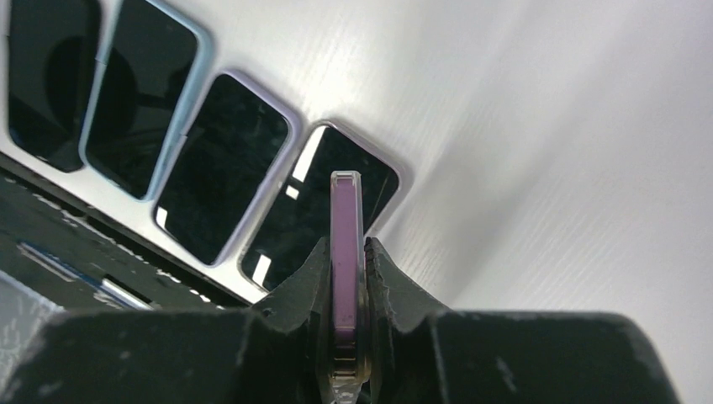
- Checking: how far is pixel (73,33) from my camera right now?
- 27.0 cm
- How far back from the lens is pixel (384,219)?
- 25.4 cm
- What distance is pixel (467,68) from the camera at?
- 21.5 cm
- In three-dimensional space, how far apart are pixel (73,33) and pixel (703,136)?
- 41.6 cm
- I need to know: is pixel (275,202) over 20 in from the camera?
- No
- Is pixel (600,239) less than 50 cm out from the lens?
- Yes
